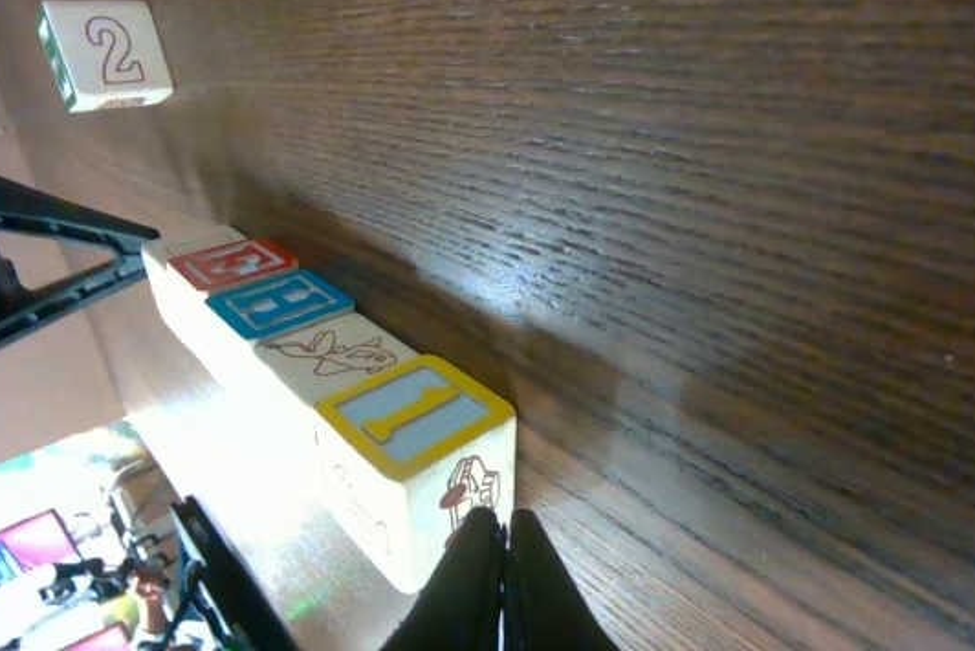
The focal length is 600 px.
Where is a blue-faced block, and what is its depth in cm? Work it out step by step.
Location: (290, 301)
Opposite edges: (227, 320), (334, 288)
Span in the image = √((334 − 227)² + (320 − 288)²) = 112 px
Actual span ≈ 2.9 cm
Distance from the camera = focal length × actual span / span in the image = 600 × 2.9 / 112 = 15.5 cm
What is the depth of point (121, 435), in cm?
217.0
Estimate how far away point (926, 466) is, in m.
0.065
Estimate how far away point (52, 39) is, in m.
0.190
